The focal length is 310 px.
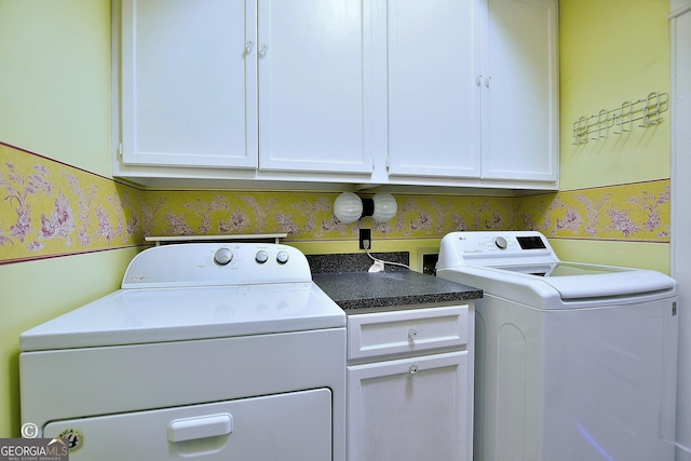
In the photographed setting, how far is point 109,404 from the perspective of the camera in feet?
2.22

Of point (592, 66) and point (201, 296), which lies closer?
point (201, 296)

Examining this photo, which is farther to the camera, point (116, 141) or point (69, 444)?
point (116, 141)

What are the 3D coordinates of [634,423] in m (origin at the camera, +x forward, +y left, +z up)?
(1.03, -0.96, -0.65)

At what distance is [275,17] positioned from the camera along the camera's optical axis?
3.90ft

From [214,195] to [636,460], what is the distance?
1.90 metres

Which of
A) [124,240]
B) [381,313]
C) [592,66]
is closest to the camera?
[381,313]

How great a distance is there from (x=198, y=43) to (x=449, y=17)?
1.08m

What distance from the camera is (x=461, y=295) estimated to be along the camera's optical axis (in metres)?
1.09

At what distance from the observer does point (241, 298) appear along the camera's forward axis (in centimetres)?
98

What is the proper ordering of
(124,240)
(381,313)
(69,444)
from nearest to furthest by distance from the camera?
(69,444), (381,313), (124,240)

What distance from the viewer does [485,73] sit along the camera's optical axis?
1.46 m

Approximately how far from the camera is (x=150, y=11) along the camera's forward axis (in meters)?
1.09

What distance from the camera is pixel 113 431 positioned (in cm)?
67

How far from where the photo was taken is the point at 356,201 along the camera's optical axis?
4.93 feet

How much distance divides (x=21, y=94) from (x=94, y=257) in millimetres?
505

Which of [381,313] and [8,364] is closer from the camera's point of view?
[8,364]

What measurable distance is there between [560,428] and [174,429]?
1.09m

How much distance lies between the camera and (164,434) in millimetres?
698

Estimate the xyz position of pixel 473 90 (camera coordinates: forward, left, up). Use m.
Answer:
(1.44, -0.60, 0.65)

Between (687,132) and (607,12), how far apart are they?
0.68m

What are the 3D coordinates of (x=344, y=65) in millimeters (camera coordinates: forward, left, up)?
(1272, 2, 680)

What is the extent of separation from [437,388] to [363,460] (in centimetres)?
33
